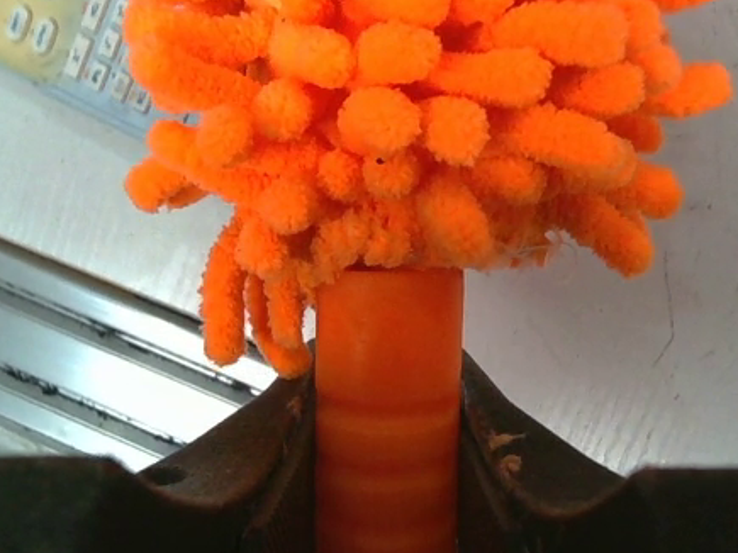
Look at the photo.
Who's farther from the camera here, the spot at pixel column 275, row 97 or the spot at pixel column 36, row 141? Answer: The spot at pixel column 36, row 141.
distance from camera to the spot at pixel column 319, row 82 (inches)? Answer: 3.6 inches.
How much distance separates the camera from the spot at pixel column 133, row 263 (inches)? Answer: 9.6 inches.
What is the distance between the camera and the spot at pixel column 345, row 467 (inches)? Answer: 4.3 inches.
Find the real distance, not the image one, between the spot at pixel column 275, row 97 and the spot at pixel column 453, row 70. [inches] Answer: 1.0 inches.
Tell me whether the spot at pixel column 453, row 70 is closer to the camera than the spot at pixel column 730, row 161. Yes or no? Answer: Yes.
